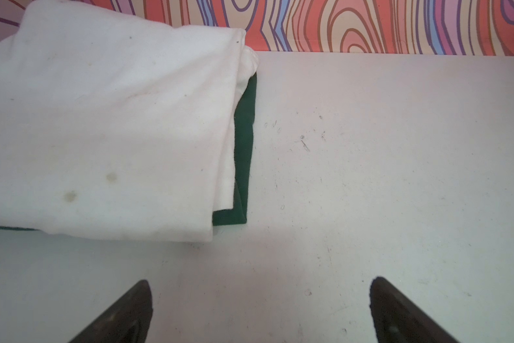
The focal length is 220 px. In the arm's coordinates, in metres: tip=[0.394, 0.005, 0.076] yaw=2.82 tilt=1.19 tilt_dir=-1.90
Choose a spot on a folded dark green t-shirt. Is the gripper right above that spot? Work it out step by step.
Folded dark green t-shirt: at (245, 130)
Going straight down, the gripper lands at: (252, 323)
Error right in the image ≈ -0.010 m
Error up in the image ≈ 0.162 m
Image right, in the arm's axes = (cos(yaw), sin(yaw)) = (cos(2.82), sin(2.82)) = (-0.949, 0.316)
Image up, in the arm's axes = (-sin(yaw), cos(yaw)) = (-0.316, -0.949)
Move = error right * image right + error up * image up = -0.010 * (-0.949, 0.316) + 0.162 * (-0.316, -0.949) = (-0.042, -0.157) m
Target = tip + move = (0.394, 0.005) + (-0.042, -0.157) = (0.352, -0.152) m
Distance to move = sqrt((-0.042)^2 + (-0.157)^2) = 0.163 m
Lined up (within 0.02 m)? 0.163 >= 0.02, so no
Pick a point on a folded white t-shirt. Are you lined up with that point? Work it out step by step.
Folded white t-shirt: at (96, 130)
Going straight down, the gripper lands at: (252, 323)
Error right in the image ≈ -0.114 m
Error up in the image ≈ 0.100 m
Image right, in the arm's axes = (cos(yaw), sin(yaw)) = (cos(2.82), sin(2.82)) = (-0.949, 0.316)
Image up, in the arm's axes = (-sin(yaw), cos(yaw)) = (-0.316, -0.949)
Move = error right * image right + error up * image up = -0.114 * (-0.949, 0.316) + 0.100 * (-0.316, -0.949) = (0.077, -0.131) m
Target = tip + move = (0.394, 0.005) + (0.077, -0.131) = (0.471, -0.126) m
Distance to move = sqrt(0.077^2 + (-0.131)^2) = 0.152 m
Lined up (within 0.02 m)? 0.152 >= 0.02, so no
